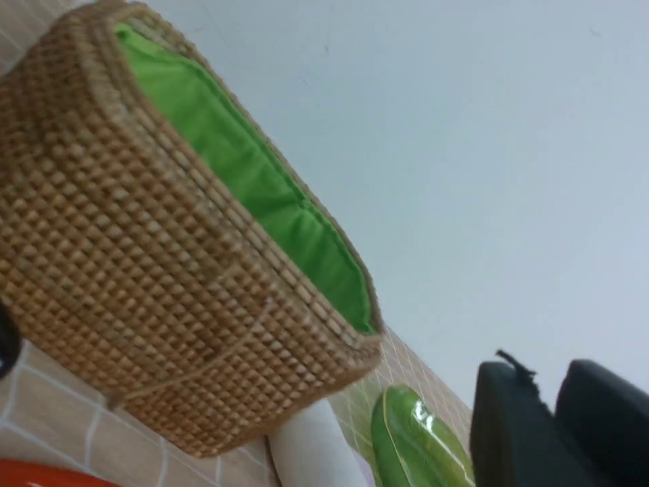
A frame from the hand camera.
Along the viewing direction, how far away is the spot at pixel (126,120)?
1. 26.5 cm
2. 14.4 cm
1
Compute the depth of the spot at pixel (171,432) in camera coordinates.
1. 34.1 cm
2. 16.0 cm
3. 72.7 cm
1
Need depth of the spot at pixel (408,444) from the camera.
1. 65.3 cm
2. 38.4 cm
1
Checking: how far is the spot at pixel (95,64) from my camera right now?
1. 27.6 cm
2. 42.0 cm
1
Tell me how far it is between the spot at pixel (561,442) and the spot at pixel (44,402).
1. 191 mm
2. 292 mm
2
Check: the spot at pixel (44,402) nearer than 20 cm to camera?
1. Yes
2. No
2
